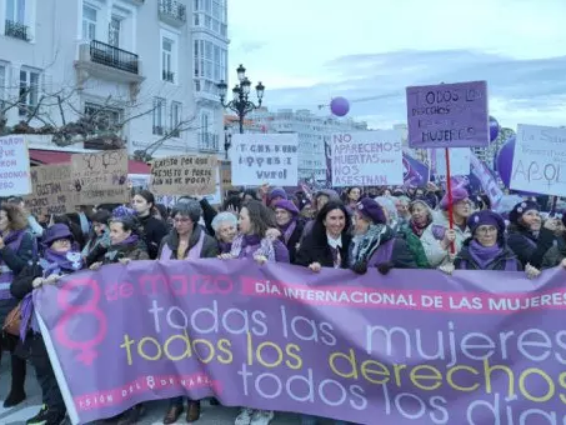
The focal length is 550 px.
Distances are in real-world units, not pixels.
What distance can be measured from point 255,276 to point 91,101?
20780 mm

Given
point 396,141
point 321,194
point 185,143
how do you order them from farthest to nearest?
point 185,143 → point 396,141 → point 321,194

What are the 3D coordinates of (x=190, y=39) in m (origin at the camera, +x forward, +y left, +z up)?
(29.47, 4.96, 9.29)

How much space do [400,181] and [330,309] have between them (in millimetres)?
5217

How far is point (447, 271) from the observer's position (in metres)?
3.77

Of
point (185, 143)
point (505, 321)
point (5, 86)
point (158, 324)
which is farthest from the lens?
point (185, 143)

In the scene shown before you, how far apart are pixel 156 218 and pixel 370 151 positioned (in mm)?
4211

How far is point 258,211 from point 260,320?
1078 millimetres

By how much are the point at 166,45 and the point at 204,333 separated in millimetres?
26194

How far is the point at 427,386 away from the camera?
372cm

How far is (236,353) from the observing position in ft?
13.7

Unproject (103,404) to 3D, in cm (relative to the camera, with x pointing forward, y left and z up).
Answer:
(420, 138, -147)

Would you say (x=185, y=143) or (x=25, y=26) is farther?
(x=185, y=143)

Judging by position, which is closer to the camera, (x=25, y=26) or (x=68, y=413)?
(x=68, y=413)

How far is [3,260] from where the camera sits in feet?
16.4

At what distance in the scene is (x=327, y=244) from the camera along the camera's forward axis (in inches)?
177

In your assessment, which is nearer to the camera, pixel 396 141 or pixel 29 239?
pixel 29 239

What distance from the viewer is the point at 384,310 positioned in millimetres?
3886

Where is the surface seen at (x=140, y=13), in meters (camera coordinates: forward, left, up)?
(25.96, 6.73, 9.42)

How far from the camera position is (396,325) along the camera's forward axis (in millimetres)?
3841

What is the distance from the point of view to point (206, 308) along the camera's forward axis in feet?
14.1

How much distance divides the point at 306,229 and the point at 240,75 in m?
12.1

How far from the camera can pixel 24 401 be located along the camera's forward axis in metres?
5.04
